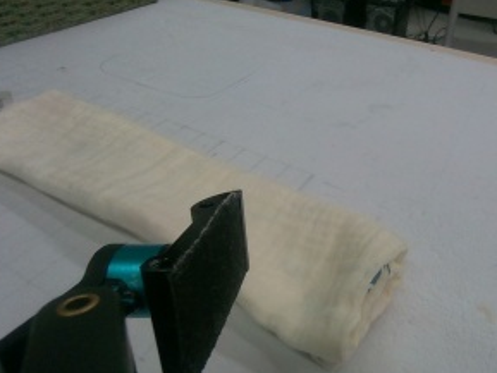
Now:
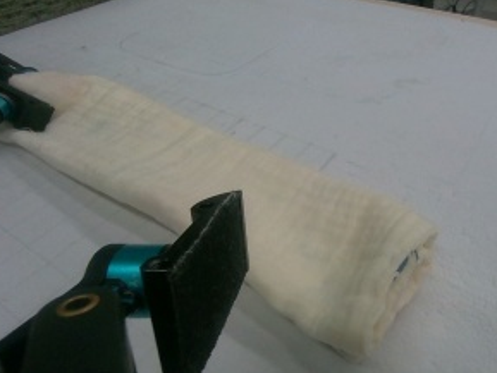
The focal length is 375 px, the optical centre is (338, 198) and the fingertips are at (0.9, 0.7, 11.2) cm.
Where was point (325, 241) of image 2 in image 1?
[305, 257]
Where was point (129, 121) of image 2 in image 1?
[112, 141]
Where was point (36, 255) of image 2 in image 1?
[16, 274]
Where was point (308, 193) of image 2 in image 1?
[288, 212]
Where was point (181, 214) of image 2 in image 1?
[168, 231]
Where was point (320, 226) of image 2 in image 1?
[300, 243]
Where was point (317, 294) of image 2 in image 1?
[298, 308]
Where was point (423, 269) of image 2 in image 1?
[395, 282]
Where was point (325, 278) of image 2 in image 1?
[306, 292]
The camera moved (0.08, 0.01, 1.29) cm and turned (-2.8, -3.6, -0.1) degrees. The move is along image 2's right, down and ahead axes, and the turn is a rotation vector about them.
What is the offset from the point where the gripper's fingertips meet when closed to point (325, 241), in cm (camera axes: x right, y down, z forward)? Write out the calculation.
In image 1: (305, 257)
Lens distortion: small
With the camera's turn undone = (305, 257) rotated by (2.8, 3.6, 0.1) degrees = (329, 238)
Shift in x = 329 - 325 = 4 px, too small to triangulate
Depth by eye ≈ 17.2 cm
Right of the camera = (x - centre x) * depth / focal length = (325 - 338) * 17.2 / 375 = -0.6 cm
Down from the camera = (y - centre y) * depth / focal length = (241 - 198) * 17.2 / 375 = 2.0 cm
From the fingertips = (right, down, depth) - fingertips = (-0.6, 2.0, 17.2) - (0.9, 0.7, 11.2) = (-1.5, 1.3, 6.0) cm
Between the fingers? no
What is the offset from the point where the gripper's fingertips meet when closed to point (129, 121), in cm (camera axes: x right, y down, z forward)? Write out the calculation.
In image 1: (112, 141)
Lens distortion: small
With the camera's turn undone = (112, 141) rotated by (2.8, 3.6, 0.1) degrees = (141, 124)
Shift in x = 141 - 129 = 12 px
Pixels from centre = 141 - 338 = -197 px
Depth = (focal length * move right - pixels from centre * move ahead) / shift = (375 * 0.08 - (-197) * 1.29) / 12 = (30 - (-254.13)) / 12 = 284.13 / 12 = 23.7 cm
Right of the camera = (x - centre x) * depth / focal length = (129 - 338) * 23.7 / 375 = -13.2 cm
Down from the camera = (y - centre y) * depth / focal length = (121 - 198) * 23.7 / 375 = -4.9 cm
From the fingertips = (right, down, depth) - fingertips = (-13.2, -4.9, 23.7) - (0.9, 0.7, 11.2) = (-14.1, -5.6, 12.5) cm
Between the fingers? no
